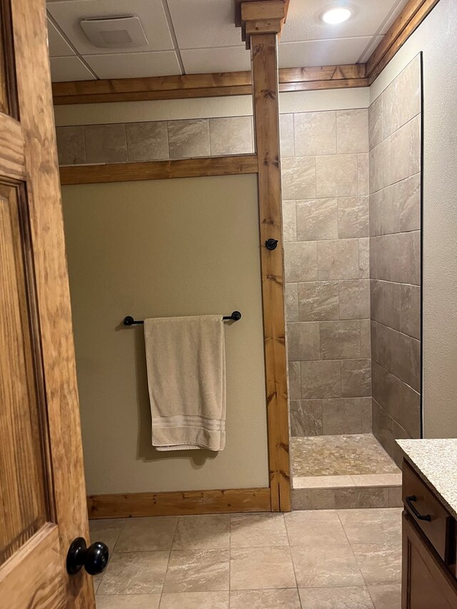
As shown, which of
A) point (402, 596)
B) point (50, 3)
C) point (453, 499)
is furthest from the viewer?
point (50, 3)

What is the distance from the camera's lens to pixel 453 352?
6.68ft

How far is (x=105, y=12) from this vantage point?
2.24m

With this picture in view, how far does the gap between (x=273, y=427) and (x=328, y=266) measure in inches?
50.4

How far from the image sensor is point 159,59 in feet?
9.02

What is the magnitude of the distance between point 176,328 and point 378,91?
196cm

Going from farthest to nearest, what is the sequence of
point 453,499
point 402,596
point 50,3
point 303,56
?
point 303,56 > point 50,3 > point 402,596 > point 453,499

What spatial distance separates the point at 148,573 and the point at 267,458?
79cm

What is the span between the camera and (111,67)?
2.82m

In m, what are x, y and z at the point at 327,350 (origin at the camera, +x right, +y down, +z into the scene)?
(0.70, 0.33, 3.26)

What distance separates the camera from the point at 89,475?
2.48 metres

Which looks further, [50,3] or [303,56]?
[303,56]

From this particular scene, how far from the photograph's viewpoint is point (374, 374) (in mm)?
3201

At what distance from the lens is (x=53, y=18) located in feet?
7.43

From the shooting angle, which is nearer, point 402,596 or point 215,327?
point 402,596

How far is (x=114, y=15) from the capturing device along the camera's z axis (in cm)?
226

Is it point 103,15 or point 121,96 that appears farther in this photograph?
point 121,96

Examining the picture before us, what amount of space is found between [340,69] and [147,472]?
2732 millimetres

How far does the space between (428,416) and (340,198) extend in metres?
1.54

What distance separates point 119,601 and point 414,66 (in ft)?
9.16

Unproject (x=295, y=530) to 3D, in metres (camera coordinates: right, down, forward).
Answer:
(0.34, 1.13, 2.29)

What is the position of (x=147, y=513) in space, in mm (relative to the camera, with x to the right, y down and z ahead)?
(-438, 1130, 2486)

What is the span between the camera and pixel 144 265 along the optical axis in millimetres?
2338
